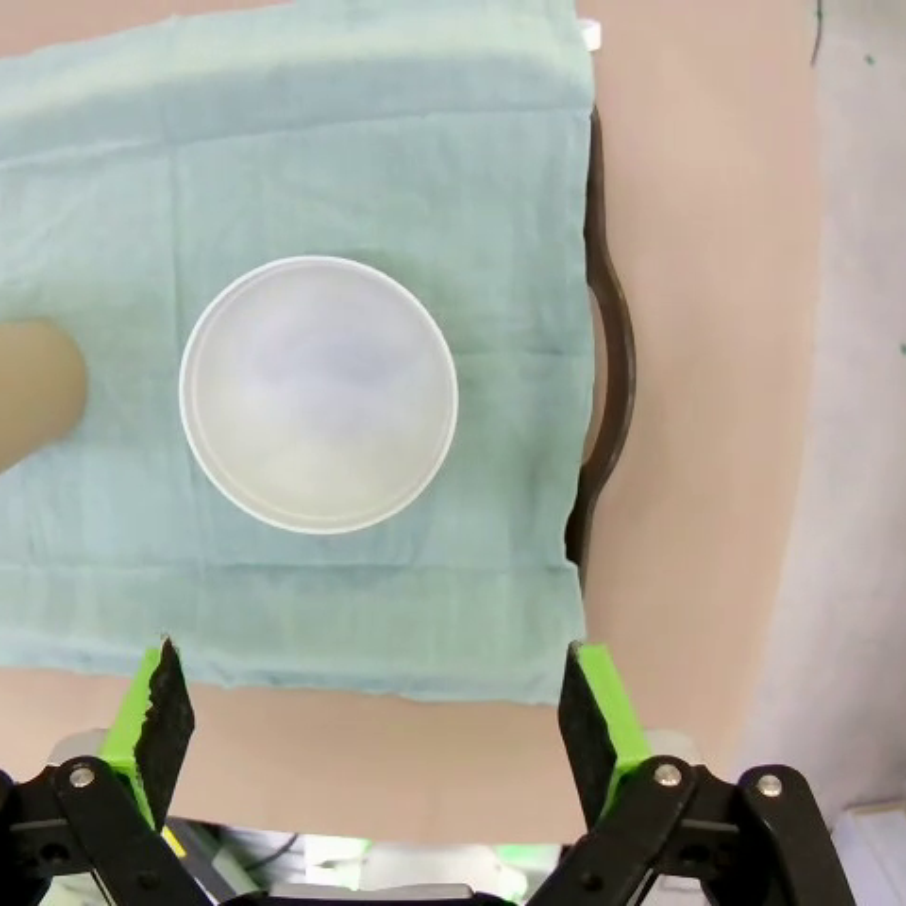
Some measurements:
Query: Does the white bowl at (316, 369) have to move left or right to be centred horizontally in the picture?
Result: Right
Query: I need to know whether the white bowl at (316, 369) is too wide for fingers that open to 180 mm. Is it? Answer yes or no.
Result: No
